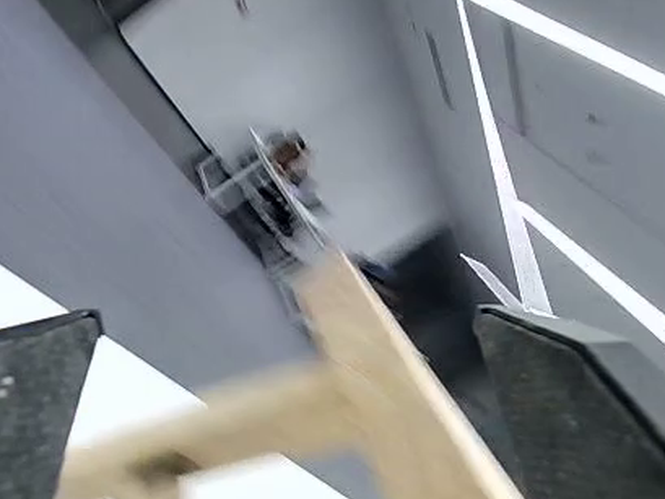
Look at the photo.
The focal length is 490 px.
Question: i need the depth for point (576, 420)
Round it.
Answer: 7 centimeters

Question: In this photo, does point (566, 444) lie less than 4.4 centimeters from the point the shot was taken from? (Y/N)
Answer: N

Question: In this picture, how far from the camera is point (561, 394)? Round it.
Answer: 7 centimeters

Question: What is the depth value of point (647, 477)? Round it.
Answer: 5 centimeters

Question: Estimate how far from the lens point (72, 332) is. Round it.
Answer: 9 centimeters

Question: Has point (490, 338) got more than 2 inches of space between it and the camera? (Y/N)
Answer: Y

